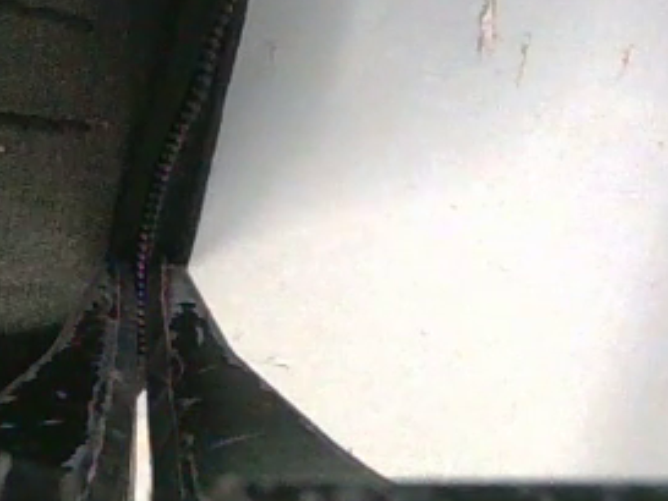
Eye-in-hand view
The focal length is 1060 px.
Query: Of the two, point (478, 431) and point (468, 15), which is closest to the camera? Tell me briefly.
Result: The closer one is point (468, 15).
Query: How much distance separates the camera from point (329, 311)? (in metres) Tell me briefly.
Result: 0.159 m, roughly.
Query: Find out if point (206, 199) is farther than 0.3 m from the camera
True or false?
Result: false
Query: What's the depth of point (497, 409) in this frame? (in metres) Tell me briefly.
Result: The depth is 0.167 m.
